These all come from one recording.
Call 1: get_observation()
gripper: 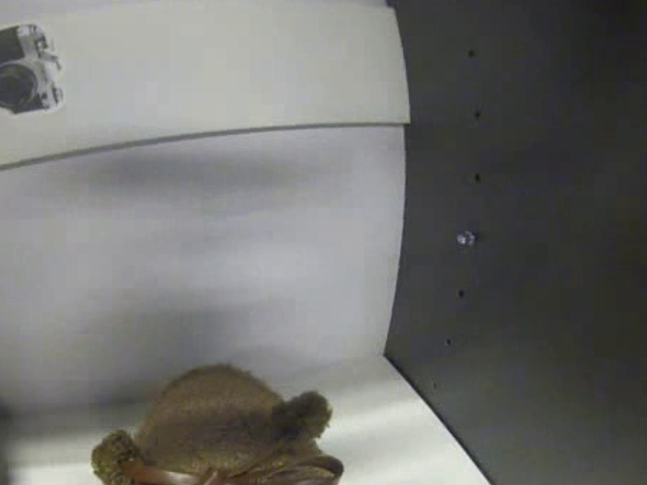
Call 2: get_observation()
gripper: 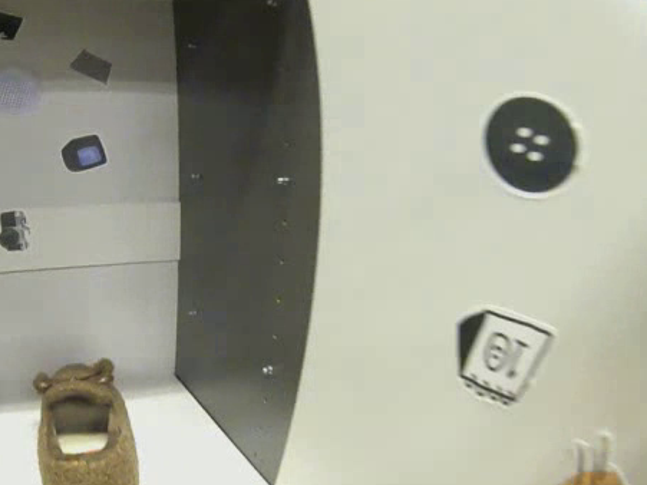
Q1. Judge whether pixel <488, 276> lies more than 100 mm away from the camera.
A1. Yes

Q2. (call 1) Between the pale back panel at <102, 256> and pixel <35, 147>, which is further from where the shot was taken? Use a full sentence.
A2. Comparing pixel <35, 147> with the pale back panel at <102, 256>, the object at greater depth is the pale back panel at <102, 256>.

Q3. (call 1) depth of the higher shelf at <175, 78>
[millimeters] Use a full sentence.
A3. The distance between the camera and the higher shelf at <175, 78> comes out to 187 mm.

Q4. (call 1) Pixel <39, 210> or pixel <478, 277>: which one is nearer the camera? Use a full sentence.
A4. Between pixel <39, 210> and pixel <478, 277>, the one that comes first in depth is pixel <39, 210>.

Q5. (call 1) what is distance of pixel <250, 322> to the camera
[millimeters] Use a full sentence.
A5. Pixel <250, 322> lies at roughly 241 mm from the camera.

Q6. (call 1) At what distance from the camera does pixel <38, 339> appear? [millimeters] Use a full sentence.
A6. Pixel <38, 339> lies at roughly 193 mm from the camera.

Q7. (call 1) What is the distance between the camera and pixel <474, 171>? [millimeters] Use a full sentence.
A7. The camera sees pixel <474, 171> at a depth of 204 mm.

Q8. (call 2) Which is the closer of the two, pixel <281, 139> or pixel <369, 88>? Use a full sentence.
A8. From the camera's viewpoint, the closer of pixel <281, 139> and pixel <369, 88> is pixel <369, 88>.

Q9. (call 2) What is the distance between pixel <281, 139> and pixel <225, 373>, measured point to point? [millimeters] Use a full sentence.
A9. Taking depth into account, pixel <281, 139> and pixel <225, 373> are 241 mm apart.

